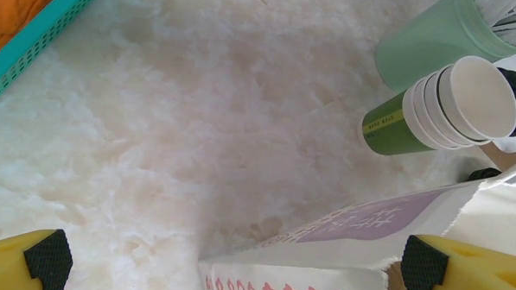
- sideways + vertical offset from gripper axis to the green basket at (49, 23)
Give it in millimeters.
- It's 148 mm left and 27 mm up in the gripper's frame.
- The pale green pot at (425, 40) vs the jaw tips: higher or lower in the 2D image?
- The pale green pot at (425, 40) is higher in the 2D image.
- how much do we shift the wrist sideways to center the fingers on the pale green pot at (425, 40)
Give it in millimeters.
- Should be 242 mm right.
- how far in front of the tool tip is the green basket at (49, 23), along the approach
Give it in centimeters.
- 20.5 cm in the pointing direction.
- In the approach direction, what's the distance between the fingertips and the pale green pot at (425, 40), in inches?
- The pale green pot at (425, 40): 14.5 in.
